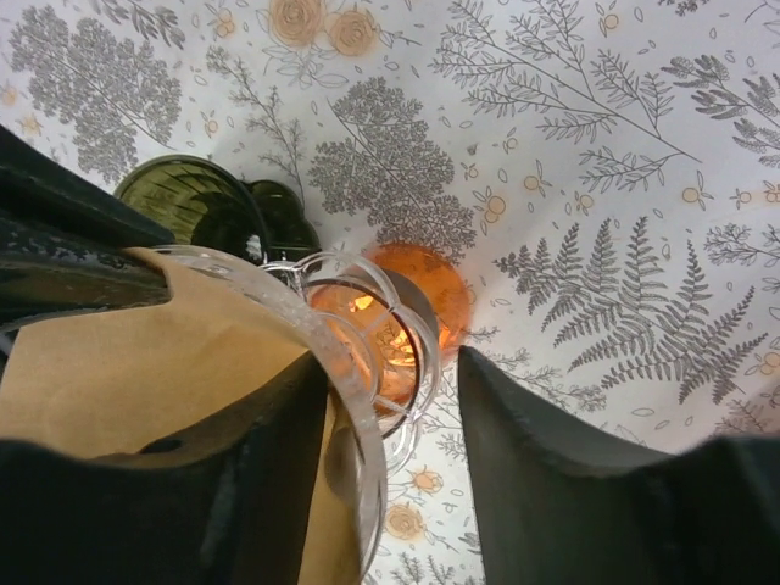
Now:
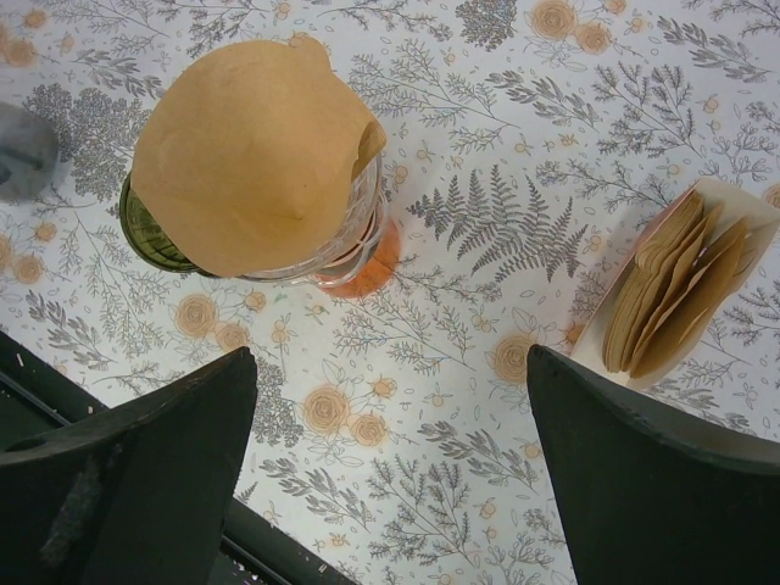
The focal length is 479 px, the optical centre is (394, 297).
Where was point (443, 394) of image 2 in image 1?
hidden
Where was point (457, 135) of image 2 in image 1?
[593, 160]
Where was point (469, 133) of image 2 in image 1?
[613, 159]
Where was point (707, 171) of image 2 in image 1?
out of view
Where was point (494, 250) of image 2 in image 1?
[609, 344]
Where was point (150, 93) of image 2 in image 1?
[163, 35]
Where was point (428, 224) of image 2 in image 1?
[521, 290]
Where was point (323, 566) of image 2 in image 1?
out of view
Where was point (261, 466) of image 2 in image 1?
hidden
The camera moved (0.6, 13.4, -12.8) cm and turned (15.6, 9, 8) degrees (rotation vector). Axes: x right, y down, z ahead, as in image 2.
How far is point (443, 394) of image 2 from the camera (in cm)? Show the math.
Match in image 1: hidden, so can't triangulate
Depth by eye ~ 41.3 cm
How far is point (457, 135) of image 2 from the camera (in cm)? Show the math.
Match in image 1: (593, 160)
Lens distortion: small
With the camera's turn undone = (593, 160) rotated by (-15.6, -9, -8) degrees = (493, 278)
Disparity in y = 278 - 135 = 143 px
Pixels from centre = 278 - 297 = -19 px
Depth = (focal length * move down - pixels from centre * move ahead) / disparity = (479 * 13.4 - (-19) * (-12.8)) / 143 = (6418.6 - 243.2) / 143 = 6175.4 / 143 = 43.2 cm
